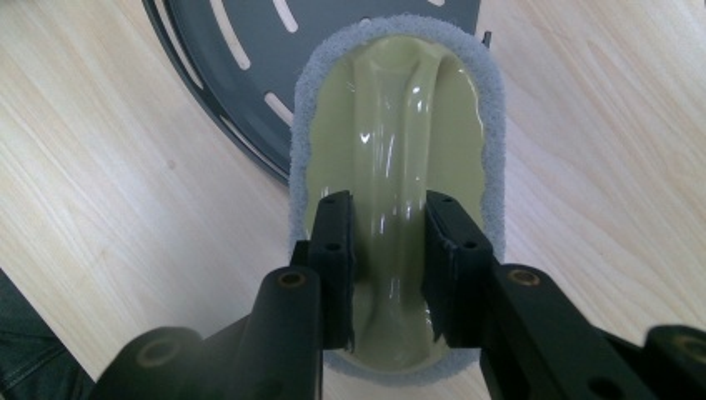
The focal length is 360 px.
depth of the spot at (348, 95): 117 millimetres
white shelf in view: NO
